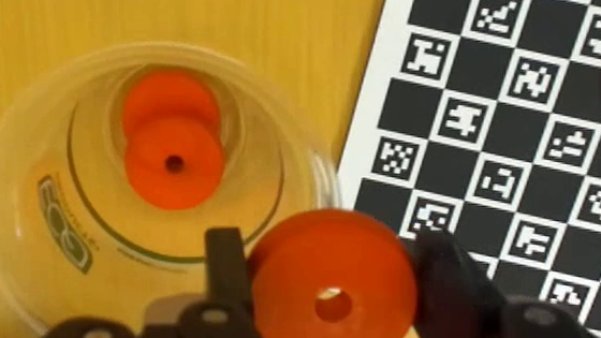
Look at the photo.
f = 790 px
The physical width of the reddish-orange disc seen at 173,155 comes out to 36 millimeters.
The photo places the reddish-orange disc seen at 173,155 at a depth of 289 millimeters.
